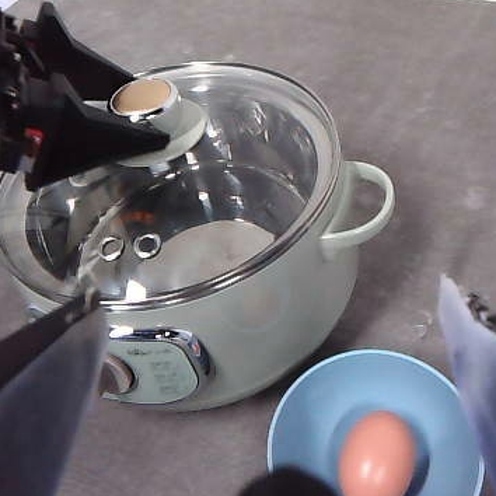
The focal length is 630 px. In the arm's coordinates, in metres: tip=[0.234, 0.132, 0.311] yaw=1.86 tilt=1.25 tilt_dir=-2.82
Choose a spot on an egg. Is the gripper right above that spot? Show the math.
Egg: at (374, 463)
Spot straight below the gripper: below the picture
Offset right in the picture ≈ 0.030 m
Offset up in the picture ≈ 0.090 m
Picture right, in the arm's axes = (cos(yaw), sin(yaw)) = (cos(1.86), sin(1.86)) = (-0.285, 0.958)
Picture up, in the arm's axes = (-sin(yaw), cos(yaw)) = (-0.958, -0.285)
Move = offset right * picture right + offset up * picture up = 0.030 * (-0.285, 0.958) + 0.090 * (-0.958, -0.285) = (-0.095, 0.003) m
Target = tip + move = (0.234, 0.132) + (-0.095, 0.003) = (0.139, 0.135) m
Length of the move = sqrt((-0.095)^2 + 0.003^2) = 0.095 m
Lined up (within 0.02 m)? 0.095 >= 0.02, so no
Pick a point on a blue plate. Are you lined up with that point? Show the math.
Blue plate: at (301, 418)
Spot straight below the gripper: below the picture
Offset right in the picture ≈ -0.010 m
Offset up in the picture ≈ 0.120 m
Picture right, in the arm's axes = (cos(yaw), sin(yaw)) = (cos(1.86), sin(1.86)) = (-0.285, 0.958)
Picture up, in the arm's axes = (-sin(yaw), cos(yaw)) = (-0.958, -0.285)
Move = offset right * picture right + offset up * picture up = -0.010 * (-0.285, 0.958) + 0.120 * (-0.958, -0.285) = (-0.112, -0.044) m
Target = tip + move = (0.234, 0.132) + (-0.112, -0.044) = (0.122, 0.088) m
Length of the move = sqrt((-0.112)^2 + (-0.044)^2) = 0.120 m
Lined up (within 0.02 m)? 0.120 >= 0.02, so no
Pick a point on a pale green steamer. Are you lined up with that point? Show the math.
Pale green steamer: at (301, 276)
Spot straight below the gripper: below the picture
Offset right in the picture ≈ -0.003 m
Offset up in the picture ≈ 0.171 m
Picture right, in the arm's axes = (cos(yaw), sin(yaw)) = (cos(1.86), sin(1.86)) = (-0.285, 0.958)
Picture up, in the arm's axes = (-sin(yaw), cos(yaw)) = (-0.958, -0.285)
Move = offset right * picture right + offset up * picture up = -0.003 * (-0.285, 0.958) + 0.171 * (-0.958, -0.285) = (-0.163, -0.052) m
Target = tip + move = (0.234, 0.132) + (-0.163, -0.052) = (0.071, 0.080) m
Length of the move = sqrt((-0.163)^2 + (-0.052)^2) = 0.171 m
Lined up (within 0.02 m)? 0.171 >= 0.02, so no
